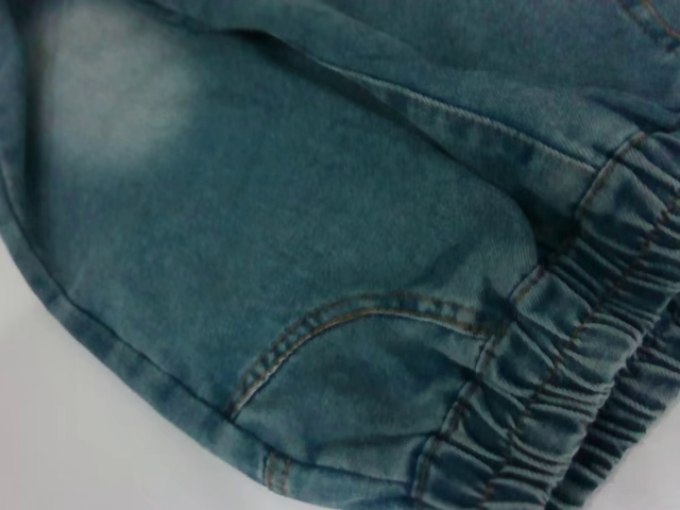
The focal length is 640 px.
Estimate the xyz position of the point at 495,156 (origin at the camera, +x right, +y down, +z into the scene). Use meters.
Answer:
(0.058, -0.040, 0.255)

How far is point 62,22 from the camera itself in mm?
362

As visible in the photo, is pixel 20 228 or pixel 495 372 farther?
pixel 20 228

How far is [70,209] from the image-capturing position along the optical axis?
0.336m

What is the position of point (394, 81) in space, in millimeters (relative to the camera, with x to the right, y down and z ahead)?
(20, -76, 278)

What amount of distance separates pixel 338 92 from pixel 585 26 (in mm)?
108

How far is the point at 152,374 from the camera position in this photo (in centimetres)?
29.5

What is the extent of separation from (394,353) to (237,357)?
0.071 meters

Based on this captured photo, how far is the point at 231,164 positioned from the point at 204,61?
0.061 metres

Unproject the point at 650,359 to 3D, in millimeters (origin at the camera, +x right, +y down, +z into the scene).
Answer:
(106, 36, 228)

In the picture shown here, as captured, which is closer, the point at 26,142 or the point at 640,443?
the point at 640,443

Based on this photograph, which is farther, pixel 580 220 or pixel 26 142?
pixel 26 142

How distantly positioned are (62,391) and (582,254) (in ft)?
0.794

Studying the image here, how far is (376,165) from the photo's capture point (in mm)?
283

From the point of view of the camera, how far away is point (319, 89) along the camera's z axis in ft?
0.989

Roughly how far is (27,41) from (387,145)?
0.737 ft

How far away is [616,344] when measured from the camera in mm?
228

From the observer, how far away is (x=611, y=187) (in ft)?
0.761

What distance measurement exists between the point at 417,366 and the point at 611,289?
0.078m

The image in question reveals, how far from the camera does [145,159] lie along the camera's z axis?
330mm

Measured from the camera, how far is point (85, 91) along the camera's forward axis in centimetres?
35.0
